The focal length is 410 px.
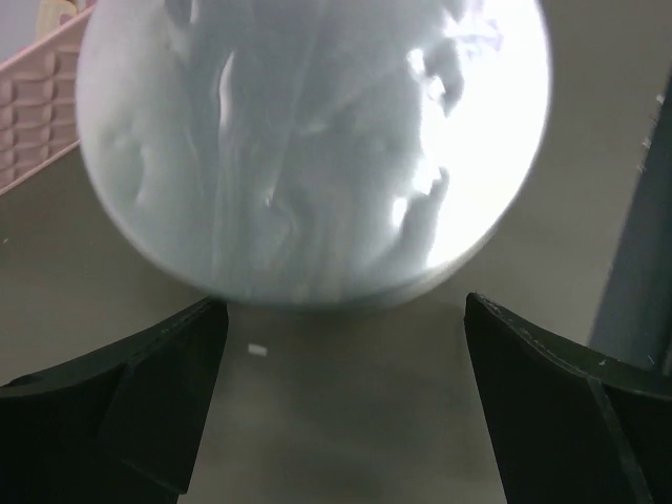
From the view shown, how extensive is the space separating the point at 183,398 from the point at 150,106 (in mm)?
77

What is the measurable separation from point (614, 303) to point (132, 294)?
200 millimetres

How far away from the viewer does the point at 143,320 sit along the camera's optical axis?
0.168 meters

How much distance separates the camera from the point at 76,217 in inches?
6.94

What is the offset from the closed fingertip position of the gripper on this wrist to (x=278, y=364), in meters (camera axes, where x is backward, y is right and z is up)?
(-0.013, -0.026, -0.025)

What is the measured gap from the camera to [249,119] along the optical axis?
6.8 centimetres

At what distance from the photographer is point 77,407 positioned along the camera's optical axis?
0.068 meters

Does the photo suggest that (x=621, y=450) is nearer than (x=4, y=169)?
Yes

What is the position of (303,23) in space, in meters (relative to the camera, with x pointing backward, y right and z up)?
(-0.068, -0.006, 0.038)

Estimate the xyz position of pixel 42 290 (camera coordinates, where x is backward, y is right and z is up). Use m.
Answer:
(-0.174, -0.128, -0.016)

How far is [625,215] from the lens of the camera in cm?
16.0

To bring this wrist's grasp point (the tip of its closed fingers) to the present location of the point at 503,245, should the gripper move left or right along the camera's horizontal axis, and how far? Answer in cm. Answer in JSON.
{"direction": "right", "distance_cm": 6.3}

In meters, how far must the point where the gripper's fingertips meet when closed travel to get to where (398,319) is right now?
0.025

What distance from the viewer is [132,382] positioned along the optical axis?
0.086 meters

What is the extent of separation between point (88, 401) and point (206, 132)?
0.168 feet

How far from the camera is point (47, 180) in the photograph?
17.9cm

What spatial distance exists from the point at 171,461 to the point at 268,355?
6.2 cm

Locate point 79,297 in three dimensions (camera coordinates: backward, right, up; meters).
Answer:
(-0.172, -0.111, -0.019)

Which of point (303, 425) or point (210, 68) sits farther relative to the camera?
point (303, 425)

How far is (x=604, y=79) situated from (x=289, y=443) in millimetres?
194

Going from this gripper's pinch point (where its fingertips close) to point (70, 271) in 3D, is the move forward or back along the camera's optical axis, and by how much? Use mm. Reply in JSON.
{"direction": "forward", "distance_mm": 24}

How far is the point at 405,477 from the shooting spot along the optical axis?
15.3cm

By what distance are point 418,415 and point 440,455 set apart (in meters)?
0.016

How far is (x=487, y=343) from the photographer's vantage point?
124mm
